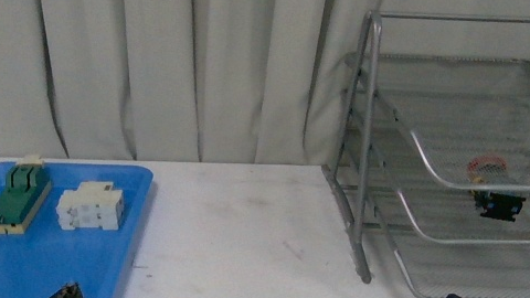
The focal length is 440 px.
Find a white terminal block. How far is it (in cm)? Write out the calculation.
Location: (96, 204)
Opposite edges: (57, 205), (123, 205)
Apparent size = 123 - 57 = 66 px
Physical size ≈ 8.1 cm
Distance = focal length × physical size / apparent size = 440 × 8.1 / 66 = 54.0 cm
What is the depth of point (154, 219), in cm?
59.8
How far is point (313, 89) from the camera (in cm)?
67.0
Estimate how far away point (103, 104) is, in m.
0.686
